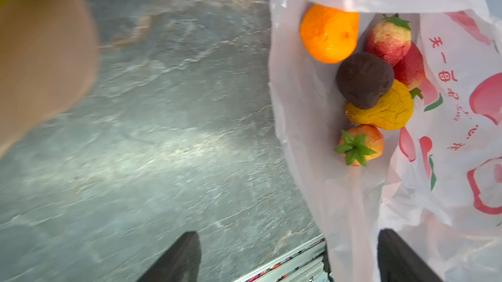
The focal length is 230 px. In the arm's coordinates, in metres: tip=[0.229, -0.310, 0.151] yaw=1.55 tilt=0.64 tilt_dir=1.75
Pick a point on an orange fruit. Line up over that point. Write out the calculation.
Orange fruit: pixel (329, 33)
Going straight down, the gripper lands at: (184, 129)
Gap right in the image: about 0.128 m
Gap up in the image: about 0.072 m
Image right, in the arm's axes = (cos(yaw), sin(yaw)) = (cos(1.55), sin(1.55)) = (0.021, 1.000)
Image up, in the arm's axes = (-sin(yaw), cos(yaw)) = (-1.000, 0.021)
Move = gap right * image right + gap up * image up = 0.128 * (0.021, 1.000) + 0.072 * (-1.000, 0.021) = (-0.069, 0.130) m
Target = tip + move = (0.229, -0.310) + (-0.069, 0.130) = (0.160, -0.180) m
Length of the move = sqrt((-0.069)^2 + 0.130^2) = 0.147 m
Lined up before the move (within 0.02 m)? 0.147 >= 0.02, so no
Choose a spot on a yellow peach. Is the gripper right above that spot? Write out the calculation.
Yellow peach: pixel (386, 110)
Going straight down, the gripper lands at: (184, 129)
Gap right in the image: about 0.225 m
Gap up in the image: about -0.015 m, ignoring height (the point only appears above the landing spot because of the viewpoint)
Image right, in the arm's axes = (cos(yaw), sin(yaw)) = (cos(1.55), sin(1.55)) = (0.021, 1.000)
Image up, in the arm's axes = (-sin(yaw), cos(yaw)) = (-1.000, 0.021)
Move = gap right * image right + gap up * image up = 0.225 * (0.021, 1.000) + (-0.015) * (-1.000, 0.021) = (0.020, 0.225) m
Target = tip + move = (0.229, -0.310) + (0.020, 0.225) = (0.249, -0.085) m
Length of the move = sqrt(0.020^2 + 0.225^2) = 0.226 m
Lined up (within 0.02 m)? 0.226 >= 0.02, so no
